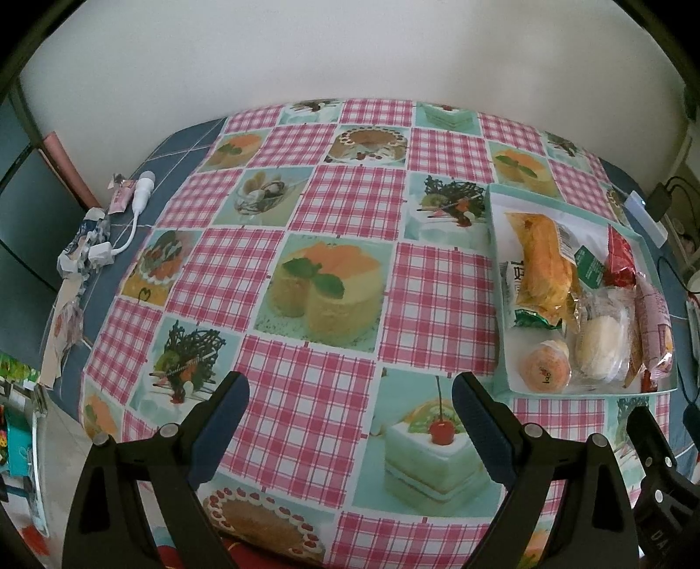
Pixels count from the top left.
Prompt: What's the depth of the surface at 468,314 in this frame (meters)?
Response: ~0.224 meters

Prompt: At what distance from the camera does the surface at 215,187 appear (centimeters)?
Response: ~35.5 centimeters

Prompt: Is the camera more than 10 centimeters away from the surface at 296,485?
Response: yes

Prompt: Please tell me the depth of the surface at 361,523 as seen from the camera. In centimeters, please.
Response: ~14.7 centimeters

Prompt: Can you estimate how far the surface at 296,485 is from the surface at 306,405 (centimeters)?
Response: ~6.6 centimeters

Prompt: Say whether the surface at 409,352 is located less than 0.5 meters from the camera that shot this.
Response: yes

